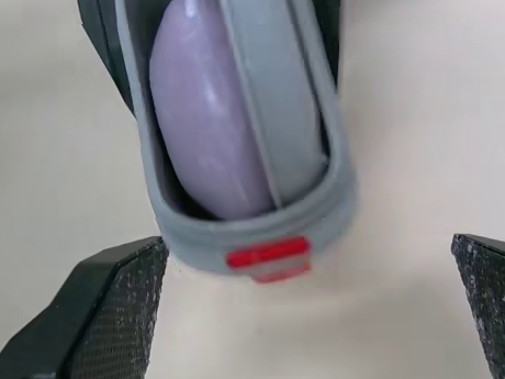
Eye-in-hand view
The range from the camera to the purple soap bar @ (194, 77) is 85 millimeters.
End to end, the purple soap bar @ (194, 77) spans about 48 millimeters.
